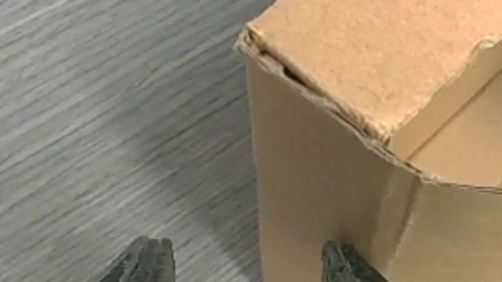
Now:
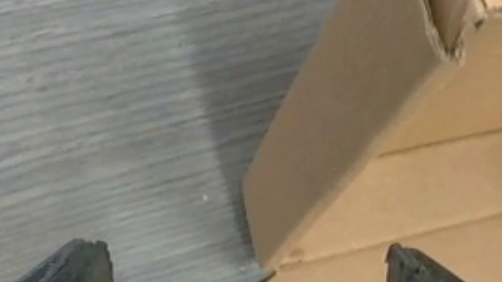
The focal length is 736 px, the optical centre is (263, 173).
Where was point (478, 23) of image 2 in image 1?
moved
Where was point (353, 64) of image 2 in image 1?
moved
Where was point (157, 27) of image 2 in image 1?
out of view
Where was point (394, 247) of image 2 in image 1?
on the gripper
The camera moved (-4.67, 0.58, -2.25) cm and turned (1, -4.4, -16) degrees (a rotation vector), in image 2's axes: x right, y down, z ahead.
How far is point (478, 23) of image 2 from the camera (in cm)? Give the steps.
Match in image 1: it moved, so can't triangulate
Depth by eye ≈ 11.1 cm
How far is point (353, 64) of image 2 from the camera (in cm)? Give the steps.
Match in image 1: it moved, so can't triangulate
Depth by eye ≈ 14.4 cm
